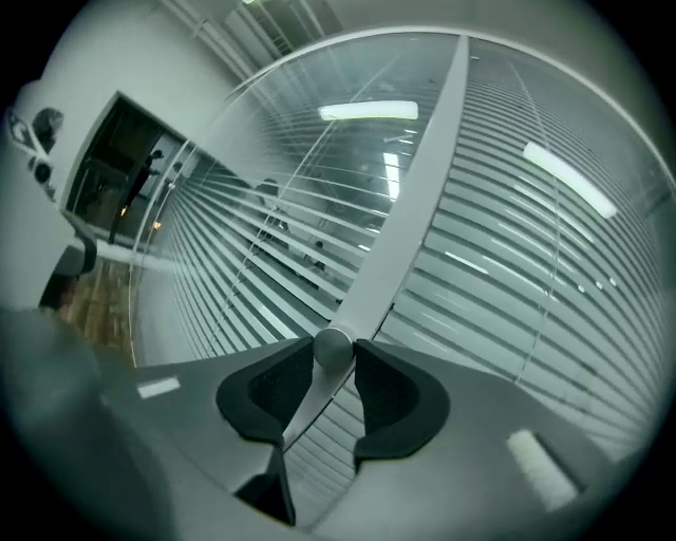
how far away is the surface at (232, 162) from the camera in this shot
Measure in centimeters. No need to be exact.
Roughly 33 cm.

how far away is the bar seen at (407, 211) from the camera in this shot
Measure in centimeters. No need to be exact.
Roughly 11 cm.

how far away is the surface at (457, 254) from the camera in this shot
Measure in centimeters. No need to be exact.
Roughly 12 cm.

